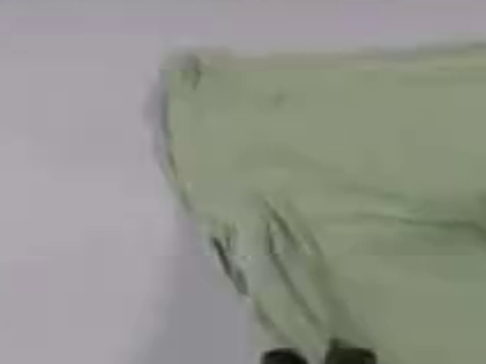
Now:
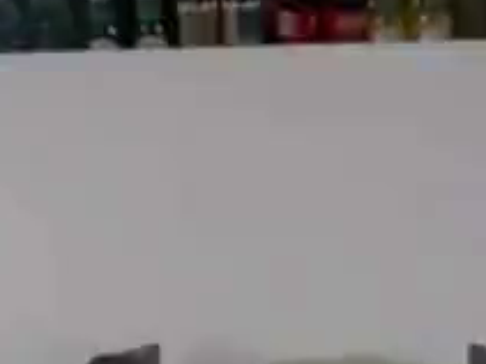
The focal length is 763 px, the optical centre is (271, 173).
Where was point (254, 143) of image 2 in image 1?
[167, 39]
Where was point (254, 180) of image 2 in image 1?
[168, 57]
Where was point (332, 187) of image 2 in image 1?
[218, 58]
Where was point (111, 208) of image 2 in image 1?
[76, 72]
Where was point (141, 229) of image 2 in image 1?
[97, 81]
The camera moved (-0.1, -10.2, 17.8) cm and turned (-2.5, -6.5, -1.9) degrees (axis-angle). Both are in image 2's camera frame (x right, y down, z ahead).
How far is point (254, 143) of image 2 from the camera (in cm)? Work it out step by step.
Same point in image 1: (167, 39)
Lens distortion: small
Without the rotation = (167, 39) rotated by (2.5, 6.5, 1.9) degrees = (259, 4)
Parallax in y = 4 - 143 = -139 px
Pixels from centre = 4 - 173 = -169 px
Depth = (focal length · move down - pixels from centre · move ahead) / parallax = (763 · (-10.2) - (-169) · 17.8) / (-139) = (-7782.6 - (-3008.2)) / (-139) = -4774.4 / (-139) = 34.3 cm
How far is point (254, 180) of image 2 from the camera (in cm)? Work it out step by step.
Same point in image 1: (168, 57)
Lens distortion: small
Without the rotation = (168, 57) rotated by (2.5, 6.5, 1.9) degrees = (259, 22)
Parallax in y = 22 - 180 = -158 px
Pixels from centre = 22 - 173 = -151 px
Depth = (focal length · move down - pixels from centre · move ahead) / parallax = (763 · (-10.2) - (-151) · 17.8) / (-158) = (-7782.6 - (-2687.8)) / (-158) = -5094.8 / (-158) = 32.2 cm
